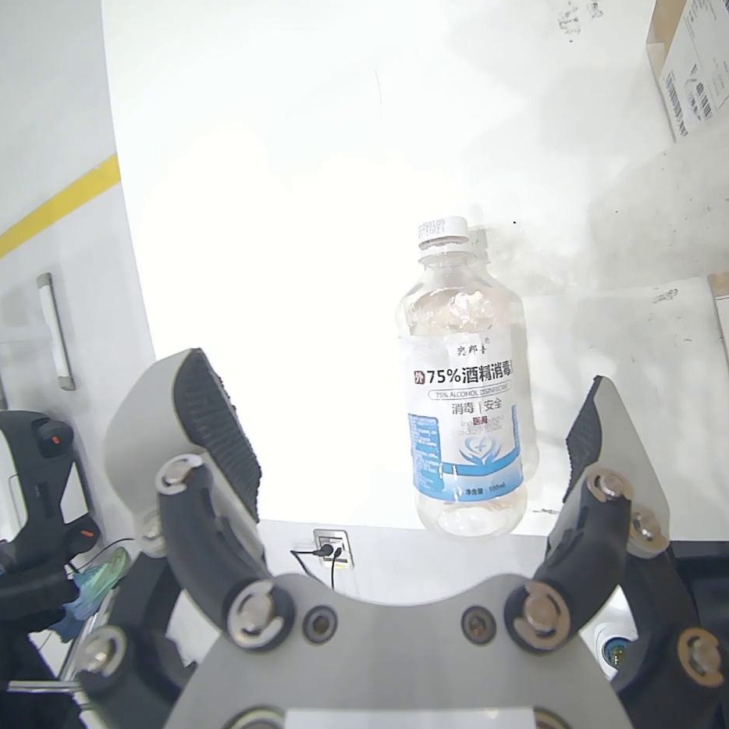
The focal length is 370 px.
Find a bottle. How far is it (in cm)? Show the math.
Pixel: (460, 325)
Edge pixels: (450, 216), (482, 536)
Apparent size = √((482 - 450)² + (536 - 216)²) = 322 px
Actual size ≈ 17.4 cm
Depth = focal length · actual size / apparent size = 370 · 17.4 / 322 = 20.0 cm
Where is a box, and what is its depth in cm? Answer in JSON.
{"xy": [714, 10], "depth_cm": 12.2}
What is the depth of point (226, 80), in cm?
28.9
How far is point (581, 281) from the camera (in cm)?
21.9
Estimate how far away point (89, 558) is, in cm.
149.3
